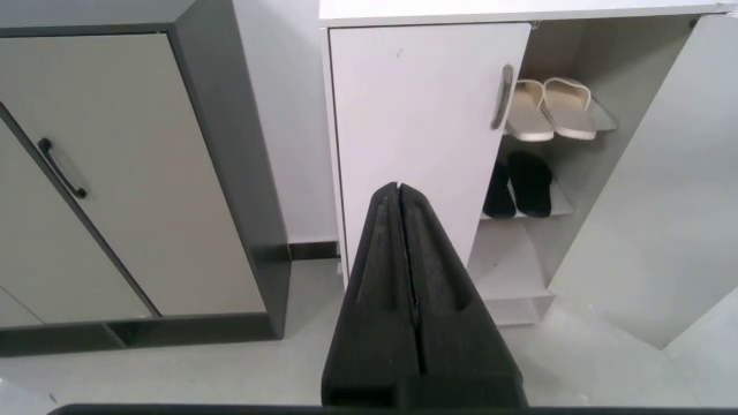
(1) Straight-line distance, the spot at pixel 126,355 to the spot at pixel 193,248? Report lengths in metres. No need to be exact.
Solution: About 0.50 m, straight-line.
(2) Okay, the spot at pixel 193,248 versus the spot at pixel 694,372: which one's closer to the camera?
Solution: Going with the spot at pixel 193,248.
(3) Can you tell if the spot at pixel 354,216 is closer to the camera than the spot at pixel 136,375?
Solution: Yes.
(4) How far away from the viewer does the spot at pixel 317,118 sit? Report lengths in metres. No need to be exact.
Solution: 0.91 m.
